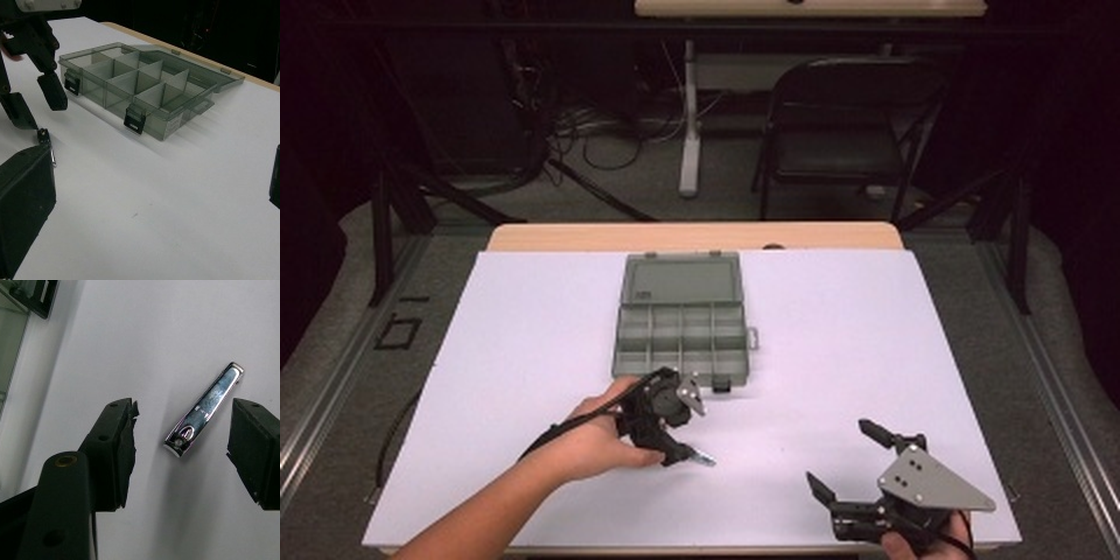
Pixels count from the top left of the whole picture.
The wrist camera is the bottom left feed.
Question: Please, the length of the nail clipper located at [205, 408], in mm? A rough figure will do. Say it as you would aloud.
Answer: fifty-seven millimetres

